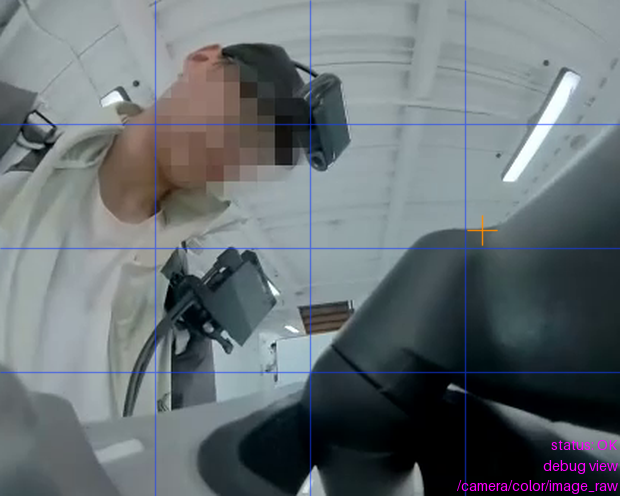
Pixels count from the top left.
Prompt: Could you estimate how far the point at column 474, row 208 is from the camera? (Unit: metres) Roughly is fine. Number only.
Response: 2.4

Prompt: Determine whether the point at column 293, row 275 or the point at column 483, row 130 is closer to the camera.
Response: point at column 483, row 130

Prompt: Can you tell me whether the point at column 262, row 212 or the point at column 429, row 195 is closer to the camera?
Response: point at column 429, row 195

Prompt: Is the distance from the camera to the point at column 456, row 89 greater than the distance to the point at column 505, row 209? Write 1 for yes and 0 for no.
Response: 0

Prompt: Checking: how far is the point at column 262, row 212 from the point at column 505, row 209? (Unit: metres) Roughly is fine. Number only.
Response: 3.3

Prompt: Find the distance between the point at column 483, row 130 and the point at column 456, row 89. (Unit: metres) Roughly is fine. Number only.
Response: 0.5

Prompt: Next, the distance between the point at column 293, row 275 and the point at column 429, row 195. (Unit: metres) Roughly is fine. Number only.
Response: 2.8

